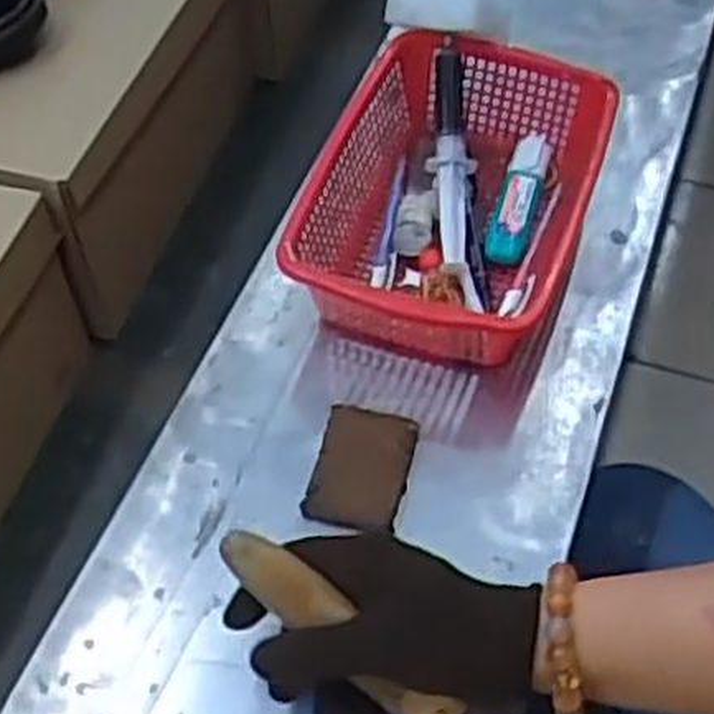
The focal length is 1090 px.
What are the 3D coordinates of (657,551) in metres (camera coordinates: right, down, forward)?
(0.183, 0.118, 0.661)

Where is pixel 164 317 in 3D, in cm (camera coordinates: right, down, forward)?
(-12.1, -2.5, 68.9)

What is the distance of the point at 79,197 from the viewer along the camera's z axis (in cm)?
58.6

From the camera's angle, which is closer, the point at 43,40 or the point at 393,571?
the point at 393,571

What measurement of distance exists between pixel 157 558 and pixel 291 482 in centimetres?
7.9

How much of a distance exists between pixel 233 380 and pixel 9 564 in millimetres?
155

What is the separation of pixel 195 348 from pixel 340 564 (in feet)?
0.762

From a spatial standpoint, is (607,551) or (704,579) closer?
(704,579)

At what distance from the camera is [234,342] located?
2.089 ft

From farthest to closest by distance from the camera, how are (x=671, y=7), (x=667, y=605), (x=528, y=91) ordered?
(x=671, y=7) > (x=528, y=91) > (x=667, y=605)

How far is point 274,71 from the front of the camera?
82.4cm

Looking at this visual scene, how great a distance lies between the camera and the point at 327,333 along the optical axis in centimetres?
63.8

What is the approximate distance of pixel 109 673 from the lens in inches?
20.62

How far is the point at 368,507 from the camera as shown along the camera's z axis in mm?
568

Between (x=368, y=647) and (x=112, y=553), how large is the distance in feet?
0.508

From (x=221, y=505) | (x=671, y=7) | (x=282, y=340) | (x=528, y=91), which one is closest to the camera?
(x=221, y=505)

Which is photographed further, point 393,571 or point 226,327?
point 226,327

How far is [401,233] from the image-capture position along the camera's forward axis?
2.188ft

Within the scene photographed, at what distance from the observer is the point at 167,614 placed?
538 mm

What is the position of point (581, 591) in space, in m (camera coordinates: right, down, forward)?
(0.095, 0.099, 0.461)

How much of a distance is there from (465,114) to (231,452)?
0.931 ft

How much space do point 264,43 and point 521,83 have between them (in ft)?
0.701

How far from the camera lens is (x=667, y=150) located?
29.45 inches
